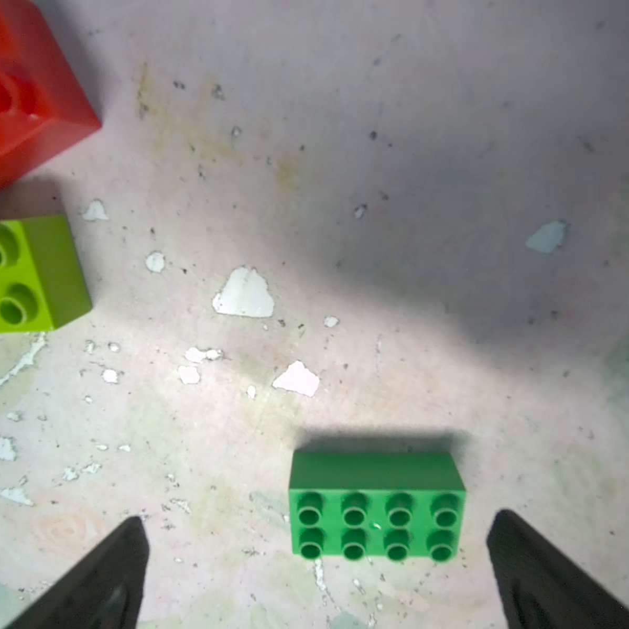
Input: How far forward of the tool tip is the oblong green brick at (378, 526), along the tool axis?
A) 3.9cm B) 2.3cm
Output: B
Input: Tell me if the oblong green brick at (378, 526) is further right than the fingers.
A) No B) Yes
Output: B
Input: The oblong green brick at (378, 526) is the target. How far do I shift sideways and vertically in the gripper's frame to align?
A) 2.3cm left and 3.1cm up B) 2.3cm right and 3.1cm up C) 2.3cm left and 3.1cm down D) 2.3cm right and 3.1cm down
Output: D
